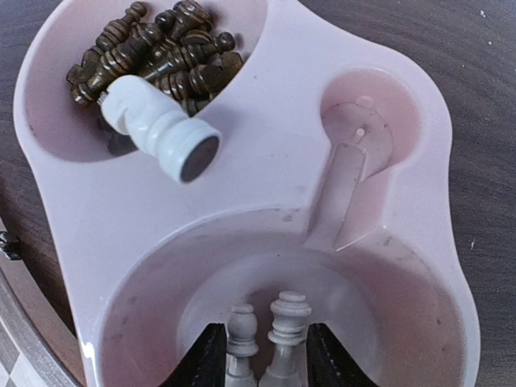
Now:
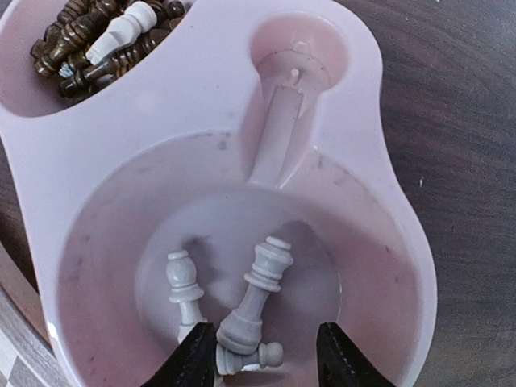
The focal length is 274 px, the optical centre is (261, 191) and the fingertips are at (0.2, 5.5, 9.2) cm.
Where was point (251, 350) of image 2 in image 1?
out of view
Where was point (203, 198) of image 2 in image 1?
[254, 256]
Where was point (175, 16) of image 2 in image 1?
[225, 50]
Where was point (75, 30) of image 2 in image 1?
[116, 58]
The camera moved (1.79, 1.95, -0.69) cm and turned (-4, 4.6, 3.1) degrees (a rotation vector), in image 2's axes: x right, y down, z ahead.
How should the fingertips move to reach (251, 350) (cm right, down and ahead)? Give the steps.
Same point in image 1: out of view, so can't triangulate
Estimated depth ~ 9.5 cm
Right of the camera ~ -0.4 cm
Down from the camera ~ 6.2 cm
Offset = (right, down, depth) - fingertips = (-0.4, 6.2, 9.5) - (0.2, 5.5, 9.2) = (-0.6, 0.7, 0.3) cm
Would closing now pinch that exact spot? yes
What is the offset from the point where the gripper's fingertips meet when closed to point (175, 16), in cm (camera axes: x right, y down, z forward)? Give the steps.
Same point in image 1: (225, 50)
Lens distortion: too large to triangulate
Estimated depth ~ 12.4 cm
Right of the camera ~ -4.7 cm
Down from the camera ~ -9.6 cm
Offset = (right, down, depth) - fingertips = (-4.7, -9.6, 12.4) - (0.2, 5.5, 9.2) = (-4.9, -15.1, 3.2) cm
Would closing now pinch that exact spot? no
